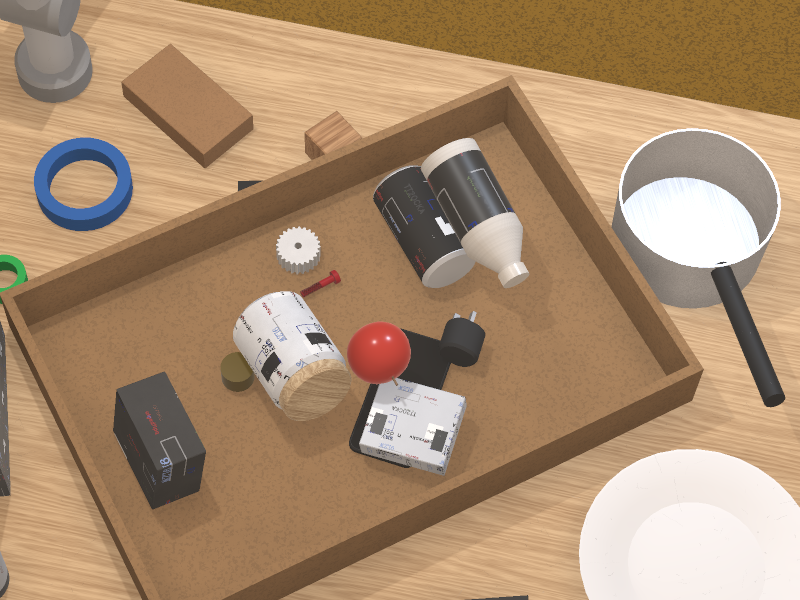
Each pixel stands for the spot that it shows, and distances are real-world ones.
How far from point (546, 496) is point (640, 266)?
0.268 meters

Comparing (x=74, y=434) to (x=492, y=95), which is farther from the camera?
(x=492, y=95)

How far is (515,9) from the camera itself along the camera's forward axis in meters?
2.321

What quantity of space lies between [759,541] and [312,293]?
533 millimetres

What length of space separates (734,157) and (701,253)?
0.359 feet

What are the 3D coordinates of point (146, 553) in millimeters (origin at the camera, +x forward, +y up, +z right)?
(2012, -252, -252)

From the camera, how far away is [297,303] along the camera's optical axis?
2056 millimetres

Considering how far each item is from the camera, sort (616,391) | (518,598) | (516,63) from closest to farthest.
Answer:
(518,598) → (616,391) → (516,63)

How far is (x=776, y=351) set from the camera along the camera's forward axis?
214.3 centimetres

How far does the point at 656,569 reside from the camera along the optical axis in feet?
6.625

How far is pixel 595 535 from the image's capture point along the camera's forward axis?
6.628ft

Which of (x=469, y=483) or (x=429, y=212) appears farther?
(x=429, y=212)

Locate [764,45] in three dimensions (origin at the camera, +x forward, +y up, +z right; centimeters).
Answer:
(228.3, 28.7, 41.2)

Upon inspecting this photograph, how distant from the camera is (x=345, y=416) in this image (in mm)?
2089

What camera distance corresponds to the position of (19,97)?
2.264m

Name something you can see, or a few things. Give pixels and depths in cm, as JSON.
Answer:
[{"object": "can", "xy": [421, 227], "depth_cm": 212.4}, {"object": "box", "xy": [413, 425], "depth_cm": 203.9}]

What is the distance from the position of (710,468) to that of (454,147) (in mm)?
422

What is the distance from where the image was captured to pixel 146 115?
2253mm
